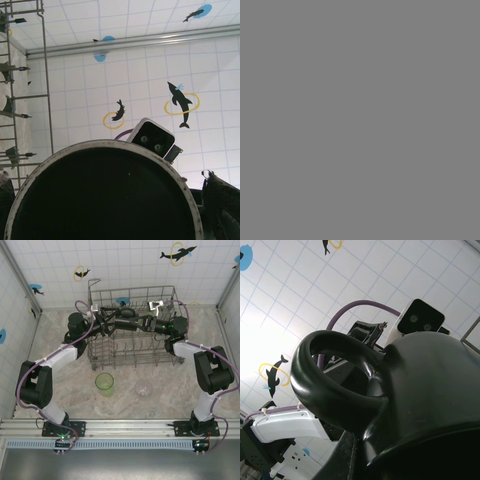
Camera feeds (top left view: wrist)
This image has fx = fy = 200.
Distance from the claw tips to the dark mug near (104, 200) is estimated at 0.7 cm.
